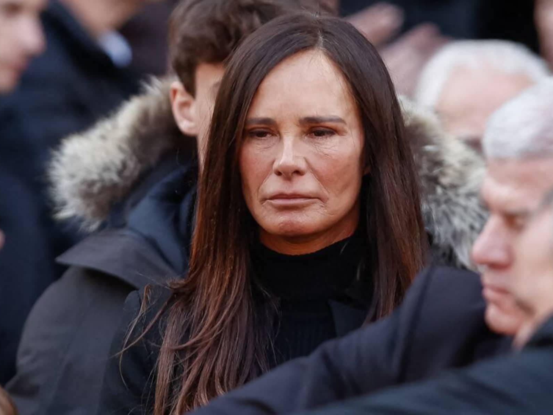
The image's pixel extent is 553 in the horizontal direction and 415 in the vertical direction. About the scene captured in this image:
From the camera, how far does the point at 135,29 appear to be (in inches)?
456

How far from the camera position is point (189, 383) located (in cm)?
579

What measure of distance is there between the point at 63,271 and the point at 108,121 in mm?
1770

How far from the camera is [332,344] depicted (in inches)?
182

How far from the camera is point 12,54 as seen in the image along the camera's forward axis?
36.6 ft

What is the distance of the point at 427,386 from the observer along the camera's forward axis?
11.7 ft

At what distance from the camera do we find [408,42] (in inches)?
458

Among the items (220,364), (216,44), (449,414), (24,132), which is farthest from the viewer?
(24,132)

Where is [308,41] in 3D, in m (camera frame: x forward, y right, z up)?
(5.99, 0.07, 0.37)

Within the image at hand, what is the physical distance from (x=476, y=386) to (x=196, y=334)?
2511 millimetres

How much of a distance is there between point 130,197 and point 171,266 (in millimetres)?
727

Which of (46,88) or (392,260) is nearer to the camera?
(392,260)

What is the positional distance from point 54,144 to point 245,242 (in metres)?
4.03

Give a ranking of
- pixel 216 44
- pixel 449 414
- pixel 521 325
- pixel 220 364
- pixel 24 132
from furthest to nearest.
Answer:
pixel 24 132 → pixel 216 44 → pixel 220 364 → pixel 521 325 → pixel 449 414

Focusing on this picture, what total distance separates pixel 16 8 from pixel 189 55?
12.9 feet

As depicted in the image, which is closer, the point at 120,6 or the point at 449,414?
the point at 449,414

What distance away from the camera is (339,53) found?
5998 millimetres

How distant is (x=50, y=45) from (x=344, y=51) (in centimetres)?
492

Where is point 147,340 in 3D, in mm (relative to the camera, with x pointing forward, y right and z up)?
(5997, -291, -301)

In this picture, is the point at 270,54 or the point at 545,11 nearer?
the point at 270,54

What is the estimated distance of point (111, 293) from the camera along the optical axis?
698cm

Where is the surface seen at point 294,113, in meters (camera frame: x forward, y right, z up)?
(5.90, 0.04, 0.21)

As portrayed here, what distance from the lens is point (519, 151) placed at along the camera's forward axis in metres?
4.13
